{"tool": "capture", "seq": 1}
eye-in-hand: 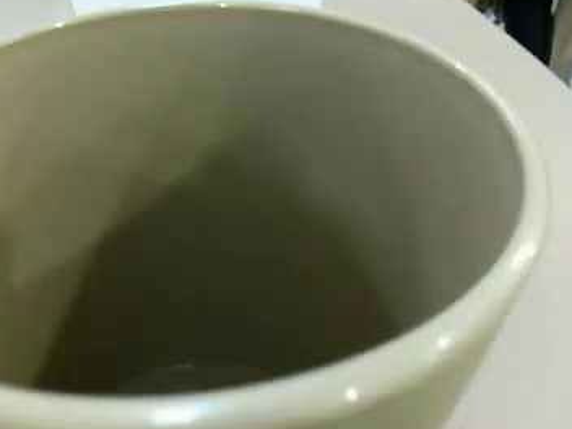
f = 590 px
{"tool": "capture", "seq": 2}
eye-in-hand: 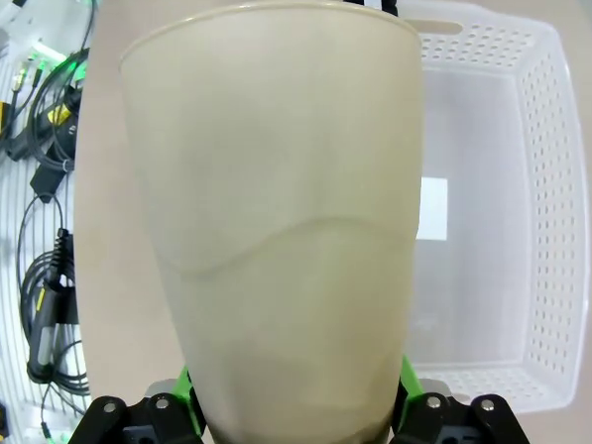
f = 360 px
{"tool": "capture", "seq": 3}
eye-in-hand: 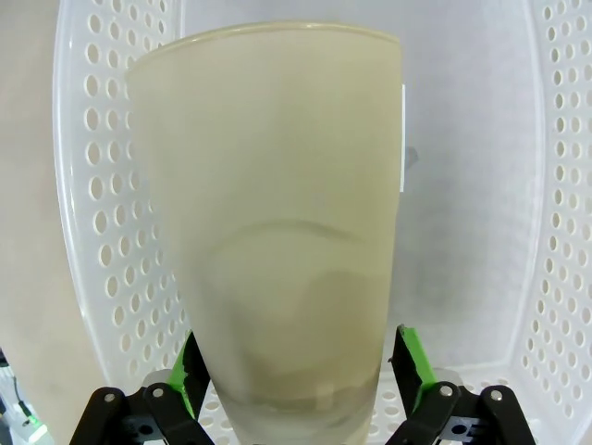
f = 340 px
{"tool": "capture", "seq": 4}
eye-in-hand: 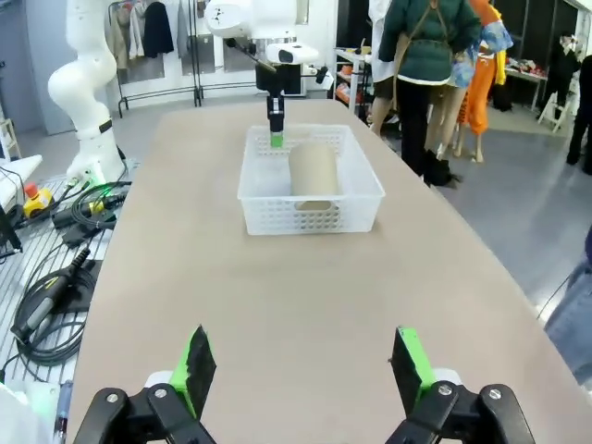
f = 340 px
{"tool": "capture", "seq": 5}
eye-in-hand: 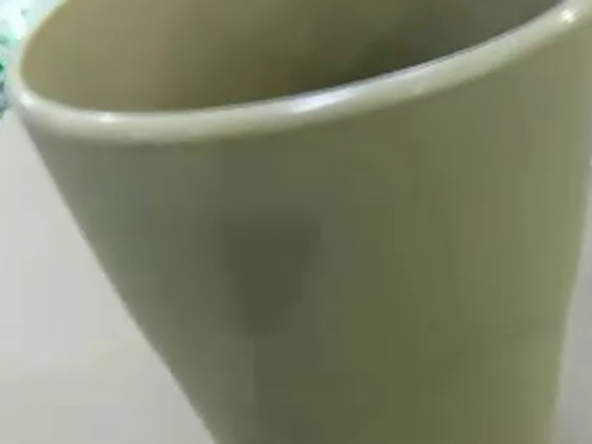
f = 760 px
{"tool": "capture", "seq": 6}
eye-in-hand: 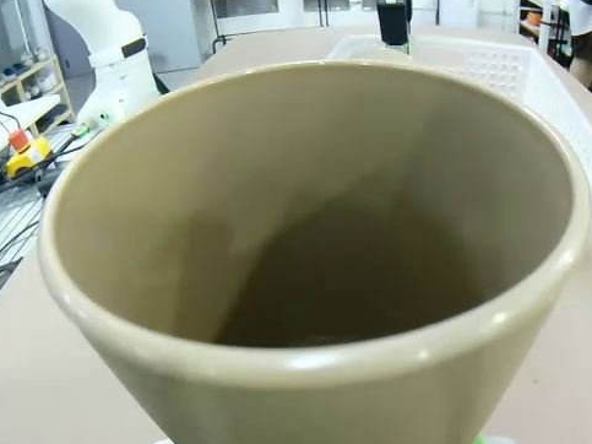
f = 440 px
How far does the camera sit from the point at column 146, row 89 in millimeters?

808 mm

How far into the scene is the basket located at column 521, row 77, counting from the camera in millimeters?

422 mm

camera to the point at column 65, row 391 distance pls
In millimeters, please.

218 mm

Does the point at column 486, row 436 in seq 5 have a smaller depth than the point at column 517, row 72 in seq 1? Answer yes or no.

yes

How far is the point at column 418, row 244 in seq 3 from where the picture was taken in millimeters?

156 mm

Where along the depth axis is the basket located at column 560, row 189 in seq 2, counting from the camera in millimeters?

214 mm

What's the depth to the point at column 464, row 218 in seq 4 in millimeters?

2014 mm

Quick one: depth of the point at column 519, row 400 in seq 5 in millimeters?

111 mm

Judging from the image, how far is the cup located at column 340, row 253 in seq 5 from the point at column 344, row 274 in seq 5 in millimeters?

3 mm

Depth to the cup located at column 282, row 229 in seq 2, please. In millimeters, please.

68 mm

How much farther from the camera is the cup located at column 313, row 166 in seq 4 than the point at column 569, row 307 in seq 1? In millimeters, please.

261 mm

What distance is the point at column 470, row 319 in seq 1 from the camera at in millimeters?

50 mm

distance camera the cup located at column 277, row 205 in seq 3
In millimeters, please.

67 mm

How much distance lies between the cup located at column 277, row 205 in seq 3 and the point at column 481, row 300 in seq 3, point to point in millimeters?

145 mm

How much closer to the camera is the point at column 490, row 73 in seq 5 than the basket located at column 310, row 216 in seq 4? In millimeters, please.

411 mm

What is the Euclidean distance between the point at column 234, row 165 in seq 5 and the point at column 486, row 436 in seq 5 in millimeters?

65 mm

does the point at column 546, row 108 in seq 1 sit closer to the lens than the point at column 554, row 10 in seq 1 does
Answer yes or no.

yes

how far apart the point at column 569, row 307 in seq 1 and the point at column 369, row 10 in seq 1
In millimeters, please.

405 mm

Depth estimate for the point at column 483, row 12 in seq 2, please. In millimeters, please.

201 mm

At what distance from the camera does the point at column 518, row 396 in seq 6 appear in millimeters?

184 mm

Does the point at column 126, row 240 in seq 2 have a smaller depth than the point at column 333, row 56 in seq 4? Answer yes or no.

yes

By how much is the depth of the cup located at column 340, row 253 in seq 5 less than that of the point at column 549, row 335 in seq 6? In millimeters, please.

127 mm

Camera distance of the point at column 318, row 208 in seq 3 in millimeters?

68 mm

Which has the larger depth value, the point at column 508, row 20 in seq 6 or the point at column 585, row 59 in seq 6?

the point at column 508, row 20 in seq 6

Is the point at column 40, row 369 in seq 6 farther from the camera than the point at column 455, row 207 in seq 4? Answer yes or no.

no

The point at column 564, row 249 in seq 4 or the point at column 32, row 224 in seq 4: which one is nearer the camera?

the point at column 32, row 224 in seq 4

